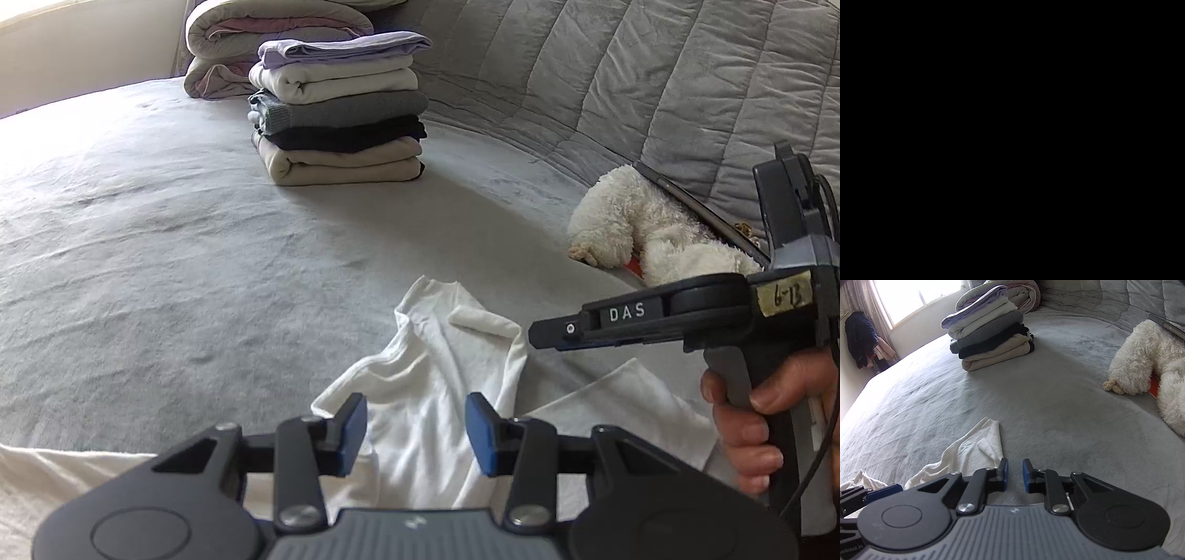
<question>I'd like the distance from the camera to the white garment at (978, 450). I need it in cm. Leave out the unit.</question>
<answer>22</answer>
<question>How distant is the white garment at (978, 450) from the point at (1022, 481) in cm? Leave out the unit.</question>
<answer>8</answer>
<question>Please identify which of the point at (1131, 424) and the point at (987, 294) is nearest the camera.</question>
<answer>point at (1131, 424)</answer>
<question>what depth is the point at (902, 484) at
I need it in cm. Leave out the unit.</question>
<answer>21</answer>
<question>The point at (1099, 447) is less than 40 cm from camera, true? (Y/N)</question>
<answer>Y.</answer>
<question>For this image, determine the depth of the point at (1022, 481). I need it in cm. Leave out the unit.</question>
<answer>17</answer>
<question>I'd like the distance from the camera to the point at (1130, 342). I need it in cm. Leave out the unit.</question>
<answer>21</answer>
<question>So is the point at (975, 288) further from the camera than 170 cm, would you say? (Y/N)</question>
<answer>N.</answer>
